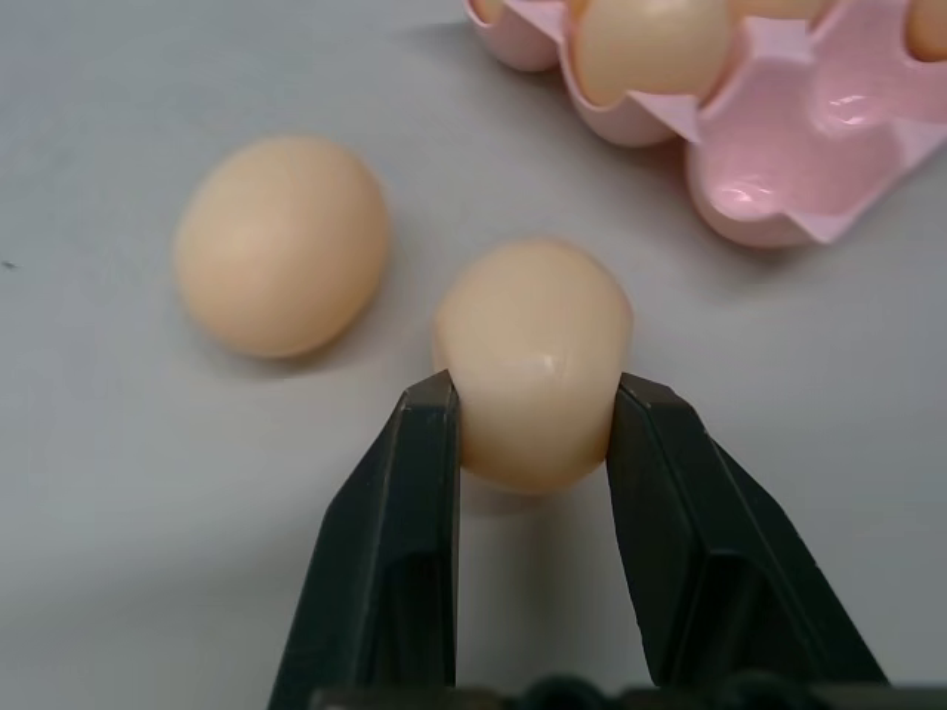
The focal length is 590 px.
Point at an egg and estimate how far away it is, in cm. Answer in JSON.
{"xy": [281, 244], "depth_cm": 10.0}
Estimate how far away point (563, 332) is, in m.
0.09
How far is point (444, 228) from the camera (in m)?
0.14
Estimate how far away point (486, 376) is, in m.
0.09
